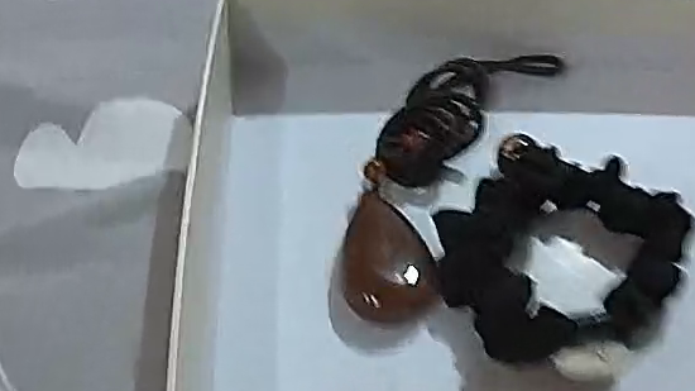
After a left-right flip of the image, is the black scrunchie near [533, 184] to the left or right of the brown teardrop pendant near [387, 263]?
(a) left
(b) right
(a)
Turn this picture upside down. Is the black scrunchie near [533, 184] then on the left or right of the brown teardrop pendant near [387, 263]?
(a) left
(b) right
(a)
